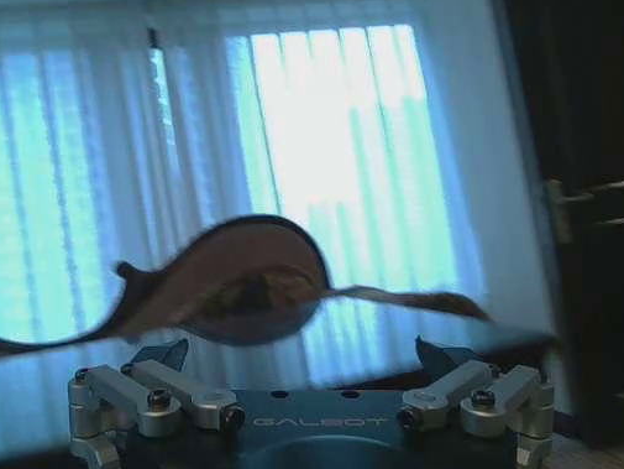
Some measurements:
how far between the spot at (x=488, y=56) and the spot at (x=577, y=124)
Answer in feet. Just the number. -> 1.5
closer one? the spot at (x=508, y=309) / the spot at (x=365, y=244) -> spot at (x=508, y=309)
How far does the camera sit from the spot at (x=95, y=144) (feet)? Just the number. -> 7.9
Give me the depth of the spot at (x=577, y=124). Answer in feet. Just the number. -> 6.1
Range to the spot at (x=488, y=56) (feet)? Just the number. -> 6.6
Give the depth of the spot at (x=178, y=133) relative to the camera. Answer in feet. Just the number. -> 8.3
